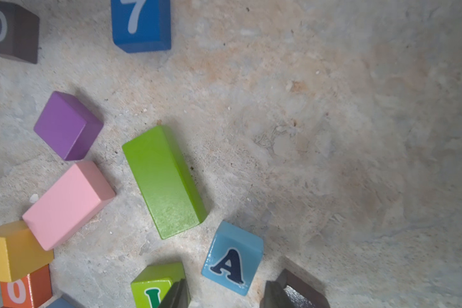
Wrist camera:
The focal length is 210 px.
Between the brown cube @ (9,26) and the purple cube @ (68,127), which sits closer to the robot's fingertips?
purple cube
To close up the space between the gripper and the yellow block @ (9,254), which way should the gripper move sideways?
left
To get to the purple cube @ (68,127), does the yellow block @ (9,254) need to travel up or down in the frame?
up
